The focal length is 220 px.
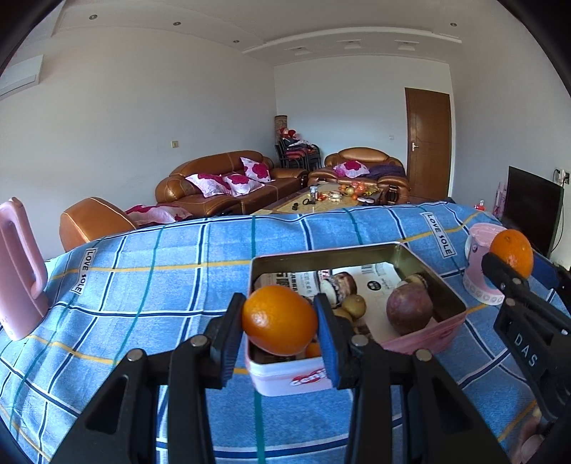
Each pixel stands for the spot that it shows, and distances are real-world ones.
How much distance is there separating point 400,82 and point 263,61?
266.8 cm

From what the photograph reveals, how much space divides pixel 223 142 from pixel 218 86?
95.3 centimetres

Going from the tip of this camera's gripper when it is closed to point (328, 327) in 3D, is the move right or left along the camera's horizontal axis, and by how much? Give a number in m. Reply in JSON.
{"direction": "right", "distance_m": 0.021}

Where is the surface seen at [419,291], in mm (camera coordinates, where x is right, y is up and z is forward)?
(130, -44, 168)

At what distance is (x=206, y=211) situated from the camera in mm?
1813

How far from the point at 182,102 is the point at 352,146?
2.98 meters

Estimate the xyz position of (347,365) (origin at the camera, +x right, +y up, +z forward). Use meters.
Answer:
(0.024, -0.043, 0.065)

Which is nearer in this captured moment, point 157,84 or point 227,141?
point 157,84

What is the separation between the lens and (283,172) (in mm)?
3312

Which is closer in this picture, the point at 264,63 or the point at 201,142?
the point at 201,142

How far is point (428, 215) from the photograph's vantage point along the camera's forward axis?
32.3 cm

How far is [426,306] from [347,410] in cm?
11.3

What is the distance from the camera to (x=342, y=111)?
3424 millimetres

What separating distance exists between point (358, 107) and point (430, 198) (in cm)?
217.0

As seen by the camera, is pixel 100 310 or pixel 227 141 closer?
pixel 100 310

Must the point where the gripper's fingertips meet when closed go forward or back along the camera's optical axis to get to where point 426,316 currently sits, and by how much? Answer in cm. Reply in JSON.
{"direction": "forward", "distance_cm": 2.7}

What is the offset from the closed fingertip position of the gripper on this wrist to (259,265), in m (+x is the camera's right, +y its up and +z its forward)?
(-0.023, 0.010, 0.132)

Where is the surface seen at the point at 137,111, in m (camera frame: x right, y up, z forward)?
(-1.556, 1.462, 1.699)

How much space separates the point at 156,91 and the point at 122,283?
2.69m

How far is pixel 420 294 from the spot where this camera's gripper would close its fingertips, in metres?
0.13

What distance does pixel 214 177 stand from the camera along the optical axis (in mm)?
2215

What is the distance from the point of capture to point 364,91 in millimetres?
3071

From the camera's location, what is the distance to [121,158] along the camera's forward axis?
1.71 meters

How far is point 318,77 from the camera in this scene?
10.830 feet

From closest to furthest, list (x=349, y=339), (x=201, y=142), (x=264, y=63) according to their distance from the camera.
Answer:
(x=349, y=339) → (x=201, y=142) → (x=264, y=63)

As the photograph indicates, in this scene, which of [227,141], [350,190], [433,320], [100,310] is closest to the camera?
[433,320]

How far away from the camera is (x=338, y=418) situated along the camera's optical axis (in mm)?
119
